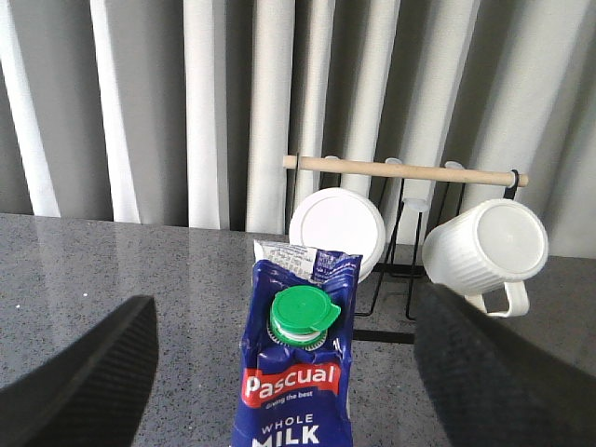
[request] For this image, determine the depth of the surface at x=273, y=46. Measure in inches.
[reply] The distance from the camera to the surface at x=273, y=46 is 20.9 inches.
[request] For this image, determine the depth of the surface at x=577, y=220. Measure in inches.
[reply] The distance from the camera to the surface at x=577, y=220 is 26.2 inches.
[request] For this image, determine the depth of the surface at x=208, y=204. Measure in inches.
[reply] The distance from the camera to the surface at x=208, y=204 is 25.5 inches.
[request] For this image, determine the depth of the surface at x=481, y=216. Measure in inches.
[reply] The distance from the camera to the surface at x=481, y=216 is 16.0 inches.
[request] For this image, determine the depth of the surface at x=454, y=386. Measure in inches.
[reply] The distance from the camera to the surface at x=454, y=386 is 3.5 inches.
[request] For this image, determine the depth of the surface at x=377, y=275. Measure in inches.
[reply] The distance from the camera to the surface at x=377, y=275 is 22.8 inches.
